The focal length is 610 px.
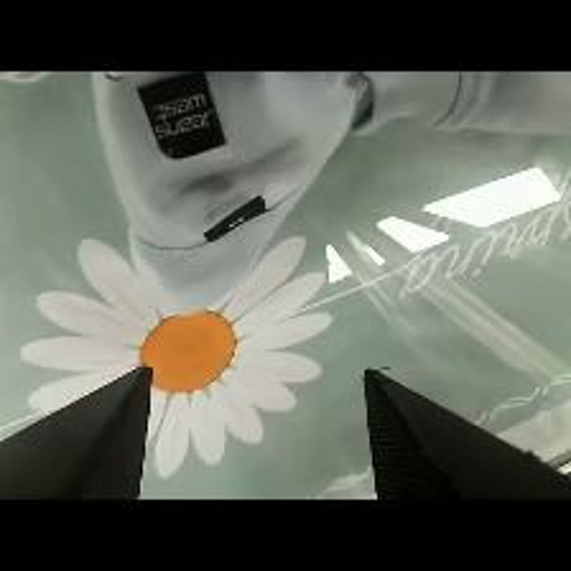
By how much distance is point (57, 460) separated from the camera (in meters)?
0.078

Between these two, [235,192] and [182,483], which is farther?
[182,483]

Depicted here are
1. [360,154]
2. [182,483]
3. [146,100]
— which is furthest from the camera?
[182,483]

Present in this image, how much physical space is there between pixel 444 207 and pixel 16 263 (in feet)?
0.557

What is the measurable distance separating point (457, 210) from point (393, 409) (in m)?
0.182

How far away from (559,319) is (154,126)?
0.241 meters

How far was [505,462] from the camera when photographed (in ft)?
0.262

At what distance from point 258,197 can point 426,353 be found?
127 mm

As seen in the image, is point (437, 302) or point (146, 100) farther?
point (437, 302)

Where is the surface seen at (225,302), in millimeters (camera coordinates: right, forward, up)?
(-16, 239, -3)

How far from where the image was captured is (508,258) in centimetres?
28.8

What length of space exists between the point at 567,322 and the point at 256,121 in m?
0.218

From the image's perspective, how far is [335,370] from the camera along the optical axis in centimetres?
27.9

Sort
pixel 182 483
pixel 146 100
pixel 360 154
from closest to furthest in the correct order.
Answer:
pixel 146 100, pixel 360 154, pixel 182 483

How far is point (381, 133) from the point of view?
23.0cm

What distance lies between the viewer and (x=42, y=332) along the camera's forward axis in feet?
0.707

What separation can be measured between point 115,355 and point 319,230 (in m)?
0.092

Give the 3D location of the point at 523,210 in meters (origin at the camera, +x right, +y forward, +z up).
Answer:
(0.117, 0.277, 0.039)

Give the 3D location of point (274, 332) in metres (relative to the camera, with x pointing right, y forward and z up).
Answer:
(0.003, 0.256, -0.016)

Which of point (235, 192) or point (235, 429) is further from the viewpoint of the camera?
point (235, 429)

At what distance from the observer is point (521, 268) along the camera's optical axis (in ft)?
0.969

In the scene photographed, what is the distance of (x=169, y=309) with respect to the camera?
231 millimetres

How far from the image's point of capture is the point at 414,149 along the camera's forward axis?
239mm
